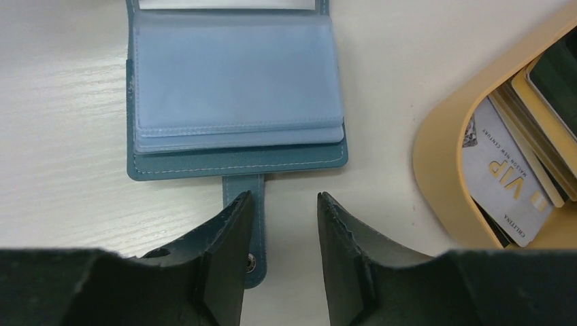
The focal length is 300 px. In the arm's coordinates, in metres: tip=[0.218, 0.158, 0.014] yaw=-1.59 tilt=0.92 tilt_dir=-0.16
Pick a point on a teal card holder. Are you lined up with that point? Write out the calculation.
Teal card holder: at (241, 163)
Spot straight below the gripper: (281, 195)
Gap right in the picture ~ -0.021 m
Gap up in the picture ~ 0.018 m
Picture right, in the arm's axes = (cos(yaw), sin(yaw)) = (cos(-1.59), sin(-1.59)) = (-0.019, -1.000)
Picture up, in the arm's axes = (-sin(yaw), cos(yaw)) = (1.000, -0.019)
Move = gap right * picture right + gap up * picture up = -0.021 * (-0.019, -1.000) + 0.018 * (1.000, -0.019) = (0.018, 0.021) m
New position = tip + move = (0.218, 0.158) + (0.018, 0.021) = (0.236, 0.179) m
Distance to move = sqrt(0.018**2 + 0.021**2) = 0.028 m
Lined up (within 0.02 m)? 0.028 >= 0.02, so no
